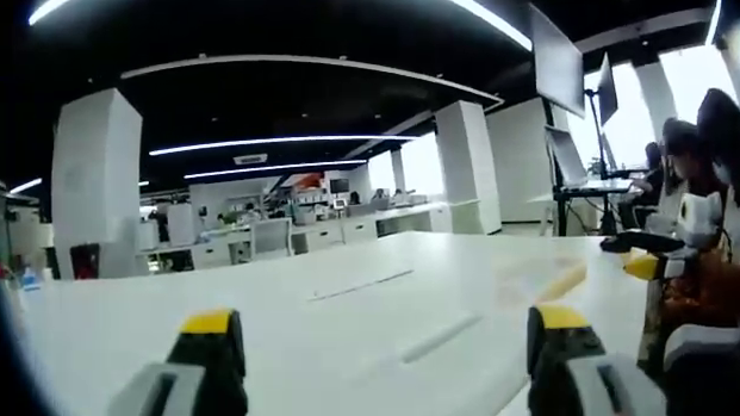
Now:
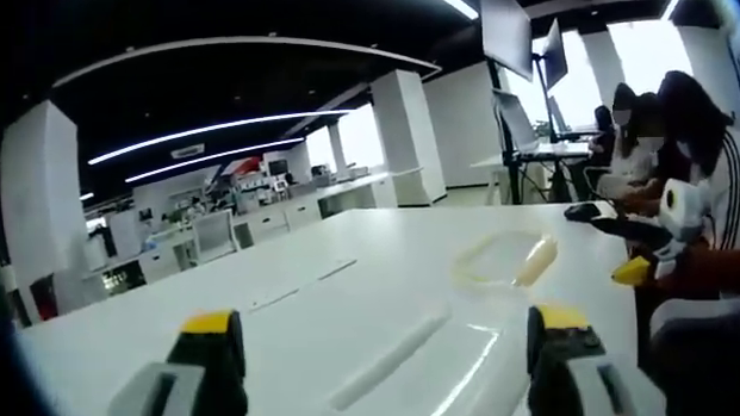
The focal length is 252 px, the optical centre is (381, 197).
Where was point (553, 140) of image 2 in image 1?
[603, 177]
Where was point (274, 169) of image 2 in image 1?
[335, 187]
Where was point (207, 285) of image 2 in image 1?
[268, 277]
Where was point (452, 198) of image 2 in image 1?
[506, 232]
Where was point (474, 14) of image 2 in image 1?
[531, 48]
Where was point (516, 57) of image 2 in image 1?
[568, 94]
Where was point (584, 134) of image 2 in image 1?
[634, 171]
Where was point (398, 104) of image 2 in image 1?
[461, 134]
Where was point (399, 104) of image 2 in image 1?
[462, 134]
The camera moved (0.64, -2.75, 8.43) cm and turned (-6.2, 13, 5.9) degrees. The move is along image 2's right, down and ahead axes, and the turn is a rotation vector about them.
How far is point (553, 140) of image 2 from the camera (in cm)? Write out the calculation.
Same point in image 1: (603, 177)
Lens distortion: too large to triangulate
Estimated depth ≈ 128.8 cm
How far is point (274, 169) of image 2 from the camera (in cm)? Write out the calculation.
Same point in image 1: (335, 187)
Lens distortion: too large to triangulate
Estimated depth ≈ 497.9 cm
